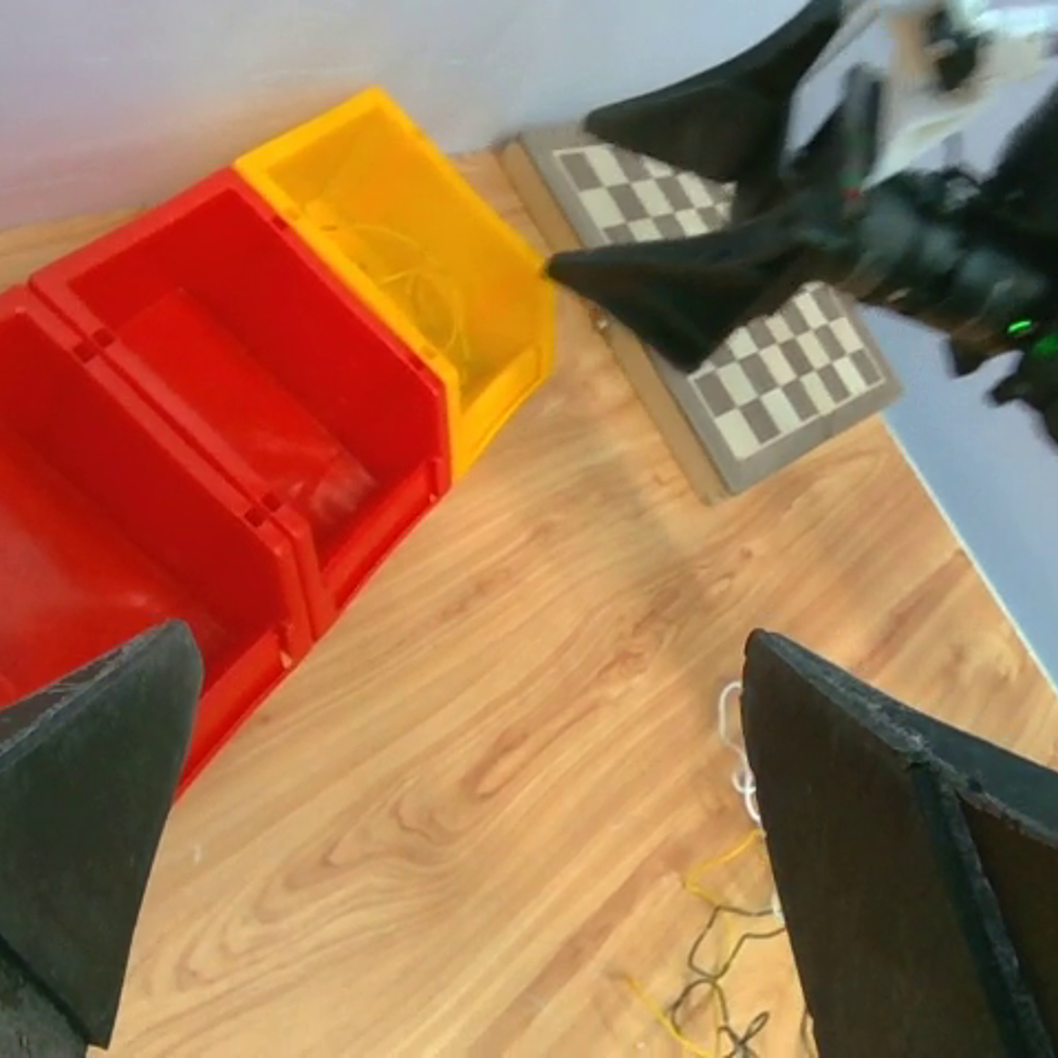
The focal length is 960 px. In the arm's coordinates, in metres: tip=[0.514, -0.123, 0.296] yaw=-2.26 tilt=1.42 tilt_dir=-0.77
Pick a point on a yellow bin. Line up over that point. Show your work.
Yellow bin: pixel (355, 175)
Spot straight below the gripper: (111, 892)
Offset right in the picture ≈ 0.054 m
Offset up in the picture ≈ 0.380 m
Picture right, in the arm's axes = (cos(yaw), sin(yaw)) = (cos(-2.26), sin(-2.26)) = (-0.636, -0.772)
Picture up, in the arm's axes = (-sin(yaw), cos(yaw)) = (0.772, -0.636)
Move = offset right * picture right + offset up * picture up = 0.054 * (-0.636, -0.772) + 0.380 * (0.772, -0.636) = (0.259, -0.283) m
Goal = tip + move = (0.514, -0.123) + (0.259, -0.283) = (0.773, -0.406) m
Length of the move = sqrt(0.259^2 + (-0.283)^2) = 0.384 m
Lined up before moving (within 0.02 m)? 0.384 >= 0.02, so no
